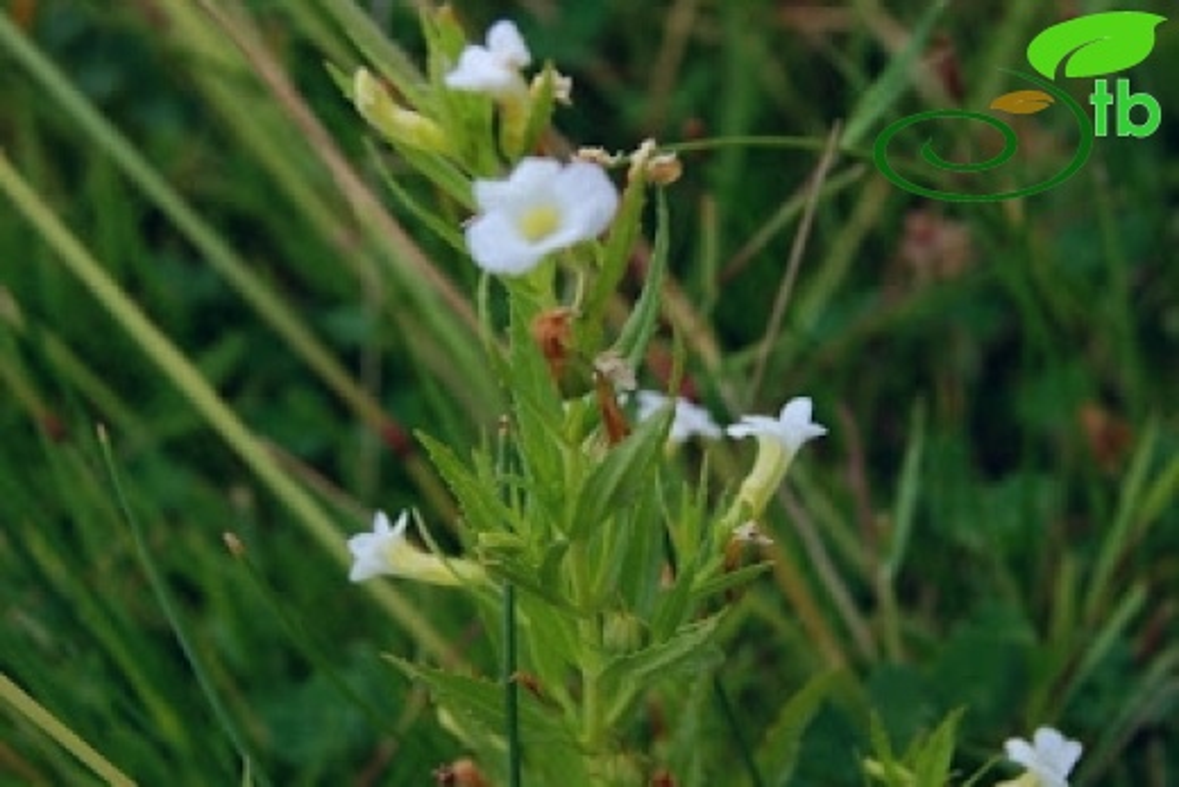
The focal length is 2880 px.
At what distance from the camera does the narrow grass stalk at (302, 636) appear in mm? No need to be exact.
309 mm
